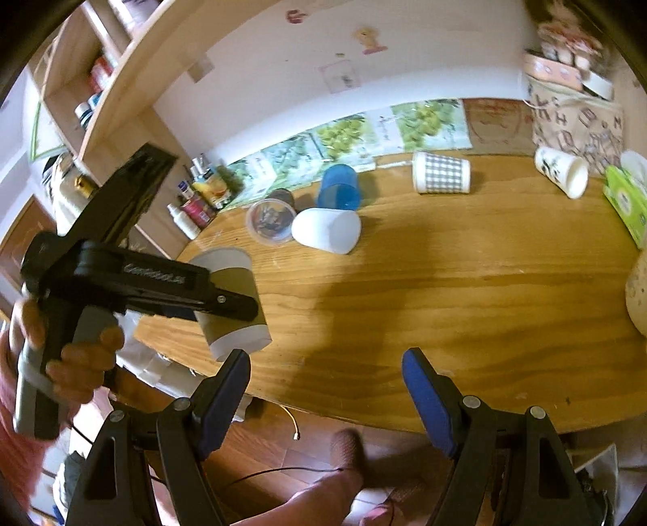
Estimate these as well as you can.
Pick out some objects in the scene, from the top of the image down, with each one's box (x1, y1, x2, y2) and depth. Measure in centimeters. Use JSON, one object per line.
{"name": "gray checkered cup", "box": [412, 152, 471, 194], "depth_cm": 31.5}
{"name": "blue plastic cup", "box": [317, 164, 362, 210], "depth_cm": 37.6}
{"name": "clear plastic cup", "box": [246, 199, 296, 246], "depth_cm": 43.7}
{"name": "white bottle", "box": [167, 204, 201, 240], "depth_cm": 62.8}
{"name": "white cup", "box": [292, 208, 361, 255], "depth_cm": 31.7}

